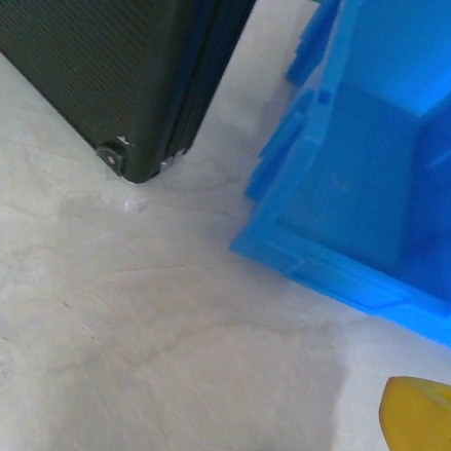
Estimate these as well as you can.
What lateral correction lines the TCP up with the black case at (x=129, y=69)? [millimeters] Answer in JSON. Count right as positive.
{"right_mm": -22}
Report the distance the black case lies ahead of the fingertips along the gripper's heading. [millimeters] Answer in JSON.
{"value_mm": 142}
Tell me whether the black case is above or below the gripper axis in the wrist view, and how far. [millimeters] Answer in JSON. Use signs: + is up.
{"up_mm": 65}
